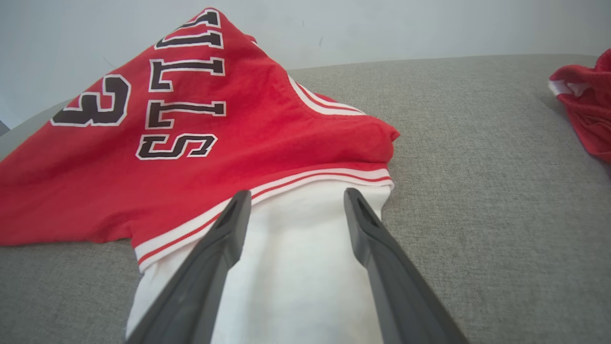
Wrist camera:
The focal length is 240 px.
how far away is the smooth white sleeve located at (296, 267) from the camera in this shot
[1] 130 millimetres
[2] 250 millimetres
[1] 130 millimetres
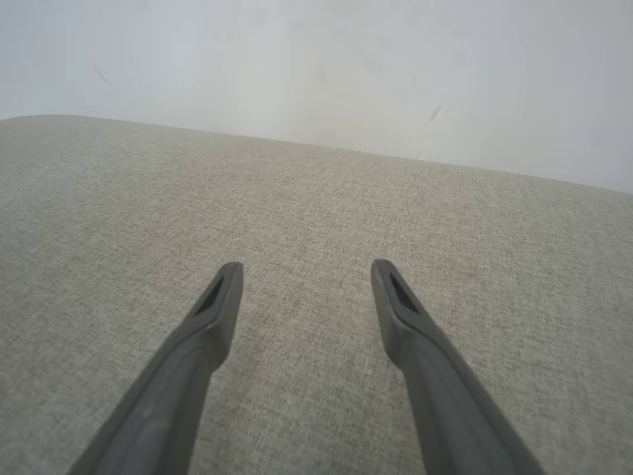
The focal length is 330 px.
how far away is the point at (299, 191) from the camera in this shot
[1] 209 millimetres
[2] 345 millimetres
[1] 209 millimetres
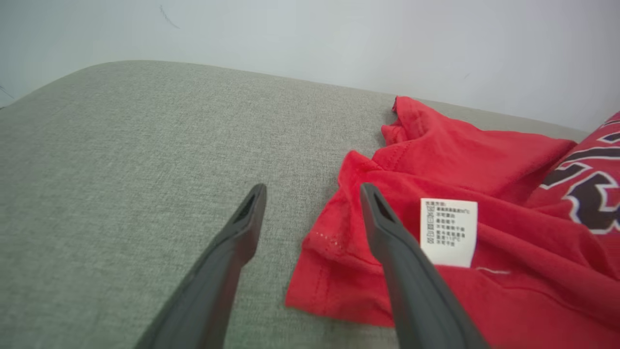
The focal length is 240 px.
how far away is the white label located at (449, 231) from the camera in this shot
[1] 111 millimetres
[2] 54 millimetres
[1] 111 millimetres
